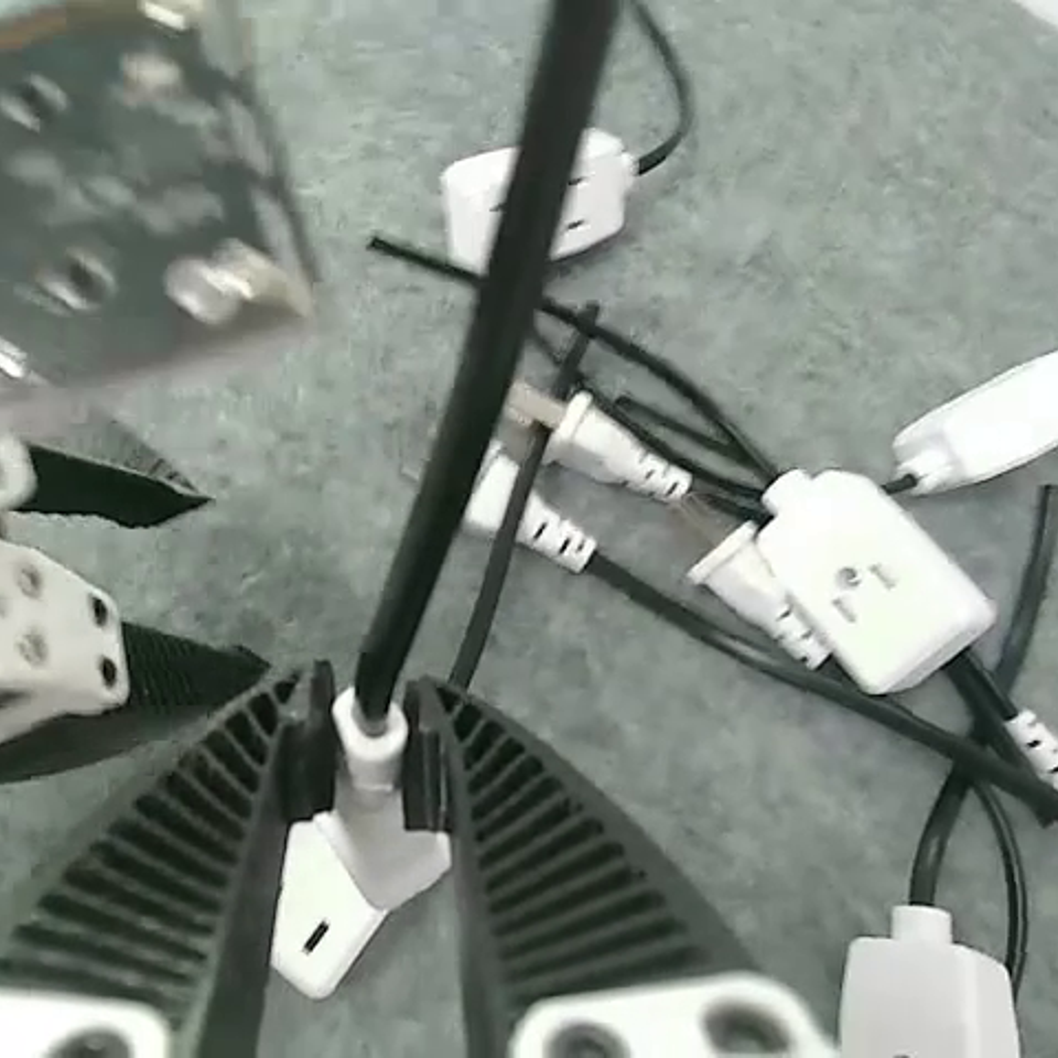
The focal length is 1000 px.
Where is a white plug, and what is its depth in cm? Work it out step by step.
Pixel: (1039, 406)
Edge pixels: (987, 381), (1027, 462)
Size in the image = sqrt((1027 - 987)^2 + (462 - 381)^2) = 90 px
True size ≈ 2.3 cm
Distance from the camera = focal length * true size / size in the image = 1000 * 2.3 / 90 = 25.6 cm
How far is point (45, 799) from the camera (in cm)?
21.8
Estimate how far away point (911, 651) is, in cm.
22.8
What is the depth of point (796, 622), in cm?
24.2
